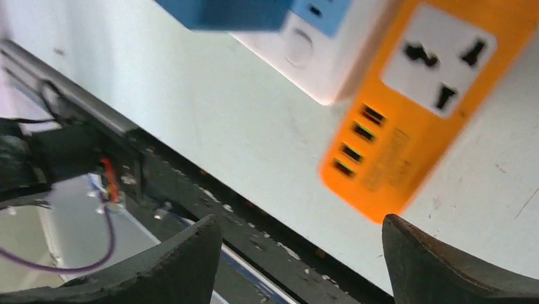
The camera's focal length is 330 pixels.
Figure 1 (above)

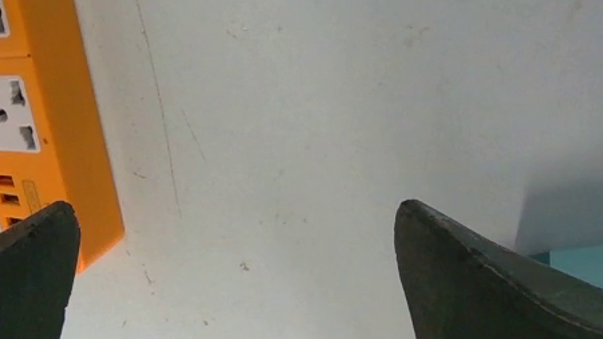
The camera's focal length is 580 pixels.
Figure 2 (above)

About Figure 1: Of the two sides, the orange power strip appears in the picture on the right.
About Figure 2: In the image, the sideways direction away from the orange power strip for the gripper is right.
